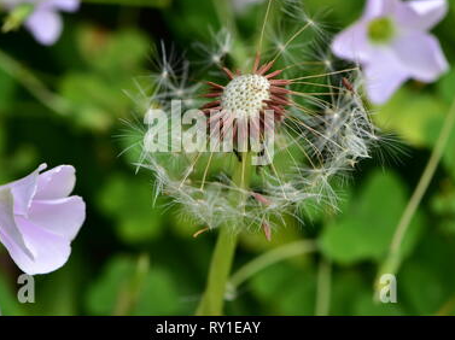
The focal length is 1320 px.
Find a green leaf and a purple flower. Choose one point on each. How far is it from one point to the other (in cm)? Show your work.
Green leaf: at (369, 222), depth ~ 24.7 cm
Purple flower: at (394, 41), depth ~ 24.1 cm
Offset across the image ~ 3.4 cm
Depth offset = 24.7 - 24.1 = 0.6 cm
Distance = sqrt(offset across the image**2 + depth offset**2) = sqrt(3.4**2 + 0.6**2) = 3.5 cm
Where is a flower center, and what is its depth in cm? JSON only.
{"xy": [246, 95], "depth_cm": 18.0}
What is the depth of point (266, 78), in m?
0.182
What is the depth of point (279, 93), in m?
0.185
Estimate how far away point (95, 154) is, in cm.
27.9
